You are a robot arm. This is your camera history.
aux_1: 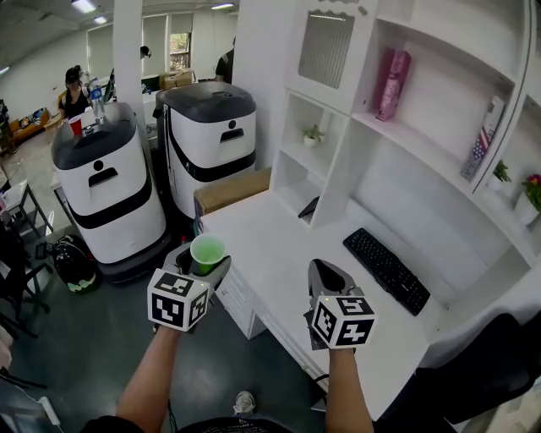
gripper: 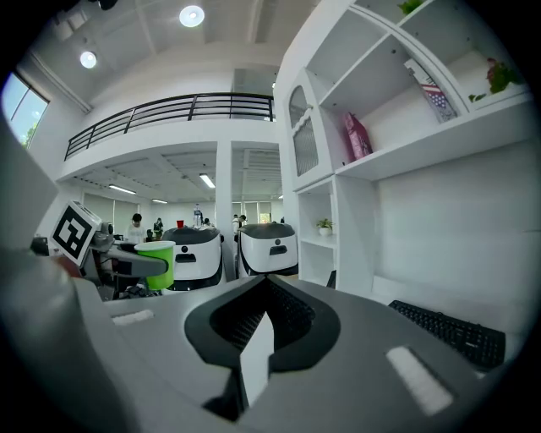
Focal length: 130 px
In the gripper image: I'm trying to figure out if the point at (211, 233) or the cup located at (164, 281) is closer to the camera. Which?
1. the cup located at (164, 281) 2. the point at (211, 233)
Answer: 1. the cup located at (164, 281)
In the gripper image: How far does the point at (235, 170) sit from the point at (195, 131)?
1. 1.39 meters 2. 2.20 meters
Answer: 1. 1.39 meters
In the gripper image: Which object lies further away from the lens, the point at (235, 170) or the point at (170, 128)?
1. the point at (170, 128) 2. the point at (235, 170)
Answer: 2. the point at (235, 170)
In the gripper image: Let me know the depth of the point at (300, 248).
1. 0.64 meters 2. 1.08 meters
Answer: 1. 0.64 meters
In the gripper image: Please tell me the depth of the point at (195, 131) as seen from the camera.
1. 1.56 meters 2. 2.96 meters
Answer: 1. 1.56 meters
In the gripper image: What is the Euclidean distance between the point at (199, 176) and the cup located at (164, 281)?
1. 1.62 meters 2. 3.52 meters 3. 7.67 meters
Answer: 2. 3.52 meters
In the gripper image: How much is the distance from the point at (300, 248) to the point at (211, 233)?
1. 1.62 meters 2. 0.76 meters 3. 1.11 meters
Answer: 2. 0.76 meters
